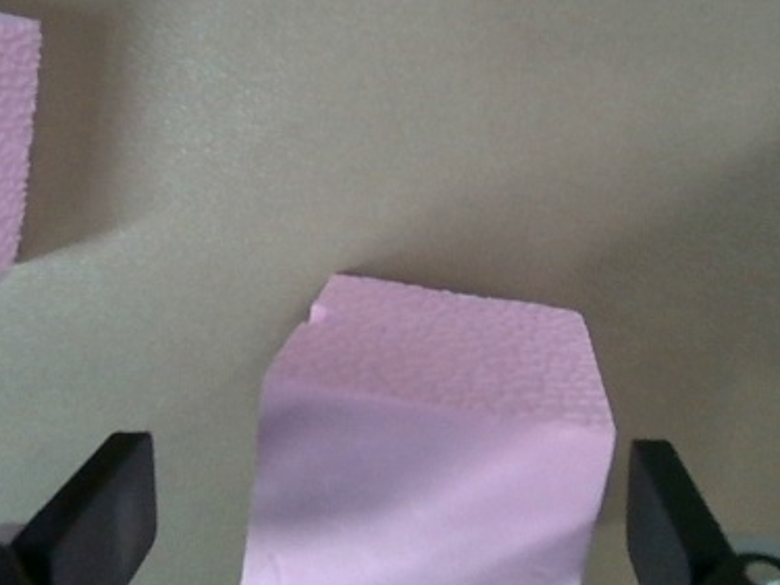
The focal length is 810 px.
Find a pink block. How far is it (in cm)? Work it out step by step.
Position in the image: (433, 446)
Edge pixels: (258, 467), (597, 507)
Apparent size = √((597 - 258)² + (507 - 467)²) = 341 px
Physical size ≈ 5.6 cm
Distance = focal length × physical size / apparent size = 810 × 5.6 / 341 = 13.3 cm
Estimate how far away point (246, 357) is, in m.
0.20
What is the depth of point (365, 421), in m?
0.13
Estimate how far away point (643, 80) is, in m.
0.18
